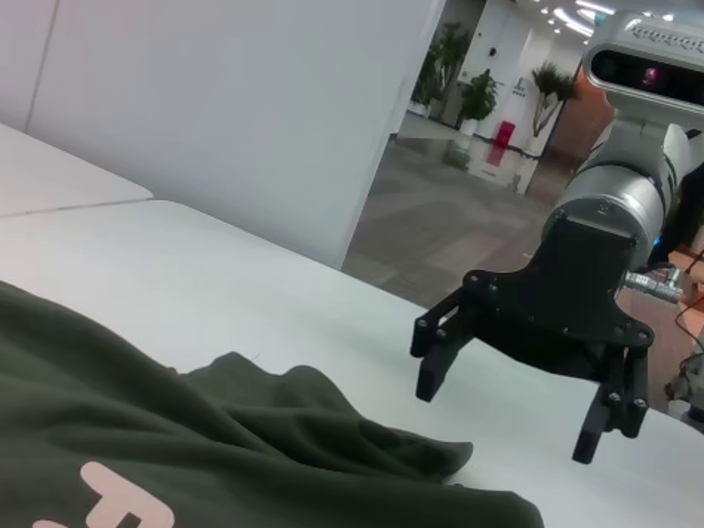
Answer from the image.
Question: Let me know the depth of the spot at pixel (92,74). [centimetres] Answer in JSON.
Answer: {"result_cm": 98.2}

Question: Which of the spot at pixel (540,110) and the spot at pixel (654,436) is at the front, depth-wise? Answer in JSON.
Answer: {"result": "spot at pixel (654,436)"}

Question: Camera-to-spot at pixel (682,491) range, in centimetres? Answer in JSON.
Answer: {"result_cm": 63.9}

